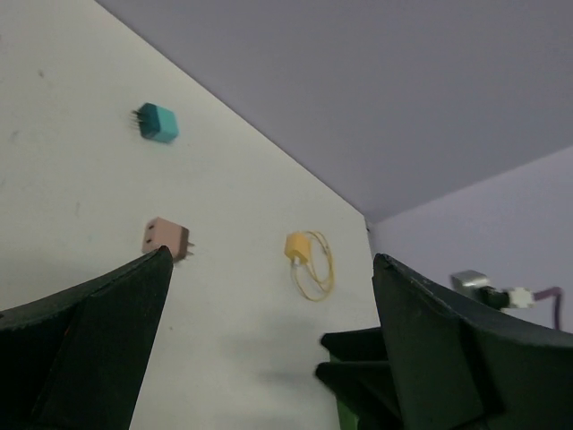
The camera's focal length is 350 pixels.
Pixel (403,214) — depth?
Approximately 1020 mm.

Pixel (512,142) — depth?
Approximately 769 mm.

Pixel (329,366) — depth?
Approximately 297 mm.

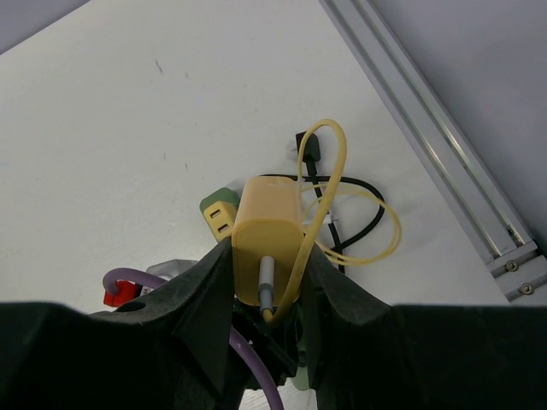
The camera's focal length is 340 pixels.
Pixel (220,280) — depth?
Approximately 94 mm.

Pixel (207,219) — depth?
Approximately 362 mm.

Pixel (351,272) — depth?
Approximately 406 mm.

